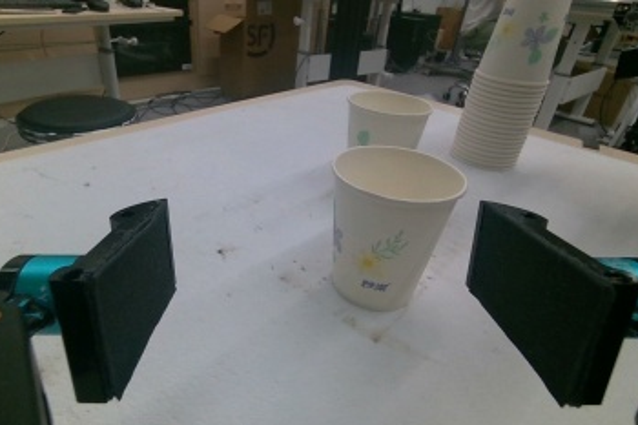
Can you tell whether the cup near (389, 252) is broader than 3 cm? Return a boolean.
True
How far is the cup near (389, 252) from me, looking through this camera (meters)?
0.212 m.
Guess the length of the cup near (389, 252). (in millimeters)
97 mm.
